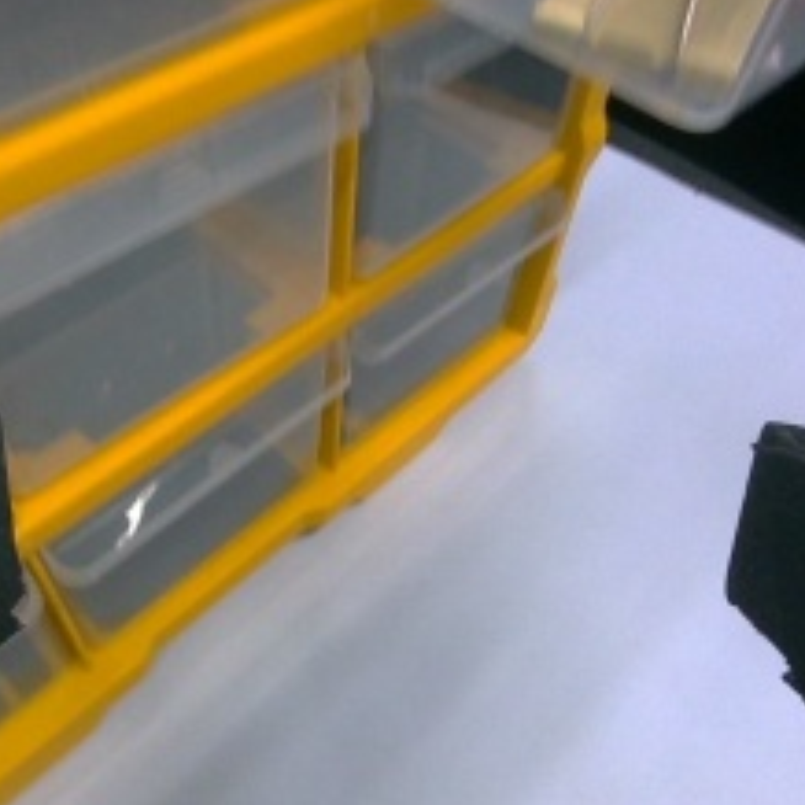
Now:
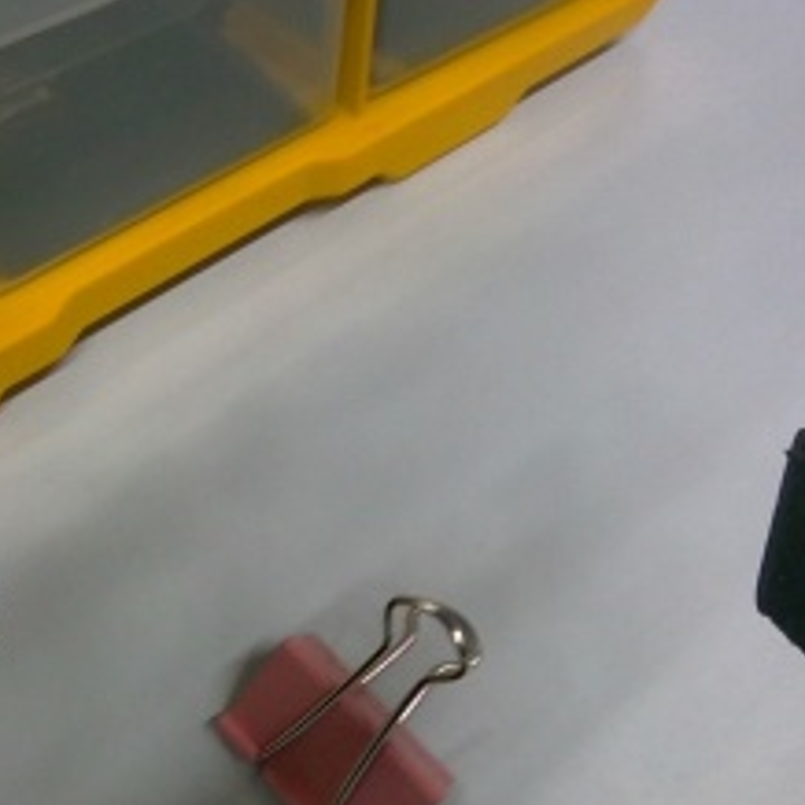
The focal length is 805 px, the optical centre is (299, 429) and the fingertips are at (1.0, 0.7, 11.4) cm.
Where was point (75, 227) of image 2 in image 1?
[152, 589]
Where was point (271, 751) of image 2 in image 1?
out of view
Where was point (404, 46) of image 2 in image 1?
[365, 409]
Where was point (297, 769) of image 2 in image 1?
out of view
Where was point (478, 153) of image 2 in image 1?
[419, 469]
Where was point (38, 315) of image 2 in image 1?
[133, 656]
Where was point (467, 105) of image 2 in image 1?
[412, 442]
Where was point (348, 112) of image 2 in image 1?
[327, 468]
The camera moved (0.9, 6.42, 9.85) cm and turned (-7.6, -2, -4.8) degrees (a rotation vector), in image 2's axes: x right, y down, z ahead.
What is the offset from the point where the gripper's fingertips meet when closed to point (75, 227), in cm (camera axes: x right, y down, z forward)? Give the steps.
In image 1: (152, 589)
Lens distortion: small
Corrected for the turn = (152, 589) rotated by (7.6, 2, 4.8) degrees = (175, 468)
Parallax in y = 468 - 227 = 241 px
Pixels from centre = 468 - 429 = 39 px
Depth = (focal length * move down - pixels from centre * move ahead) / parallax = (805 * 6.42 - 39 * 9.85) / 241 = (5168.1 - 384.15) / 241 = 4783.95 / 241 = 19.9 cm
Right of the camera = (x - centre x) * depth / focal length = (75 - 299) * 19.9 / 805 = -5.5 cm
Down from the camera = (y - centre y) * depth / focal length = (227 - 429) * 19.9 / 805 = -5.0 cm
Offset = (right, down, depth) - fingertips = (-5.5, -5.0, 19.9) - (1.0, 0.7, 11.4) = (-6.5, -5.7, 8.5) cm
Between the fingers? no
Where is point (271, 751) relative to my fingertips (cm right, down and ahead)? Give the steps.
In image 1: out of view, so can't triangulate
Estimated depth ~ 15.8 cm
Right of the camera = (x - centre x) * depth / focal length = (271 - 299) * 15.8 / 805 = -0.5 cm
Down from the camera = (y - centre y) * depth / focal length = (751 - 429) * 15.8 / 805 = 6.3 cm
Offset = (right, down, depth) - fingertips = (-0.5, 6.3, 15.8) - (1.0, 0.7, 11.4) = (-1.5, 5.6, 4.4) cm
Between the fingers? no
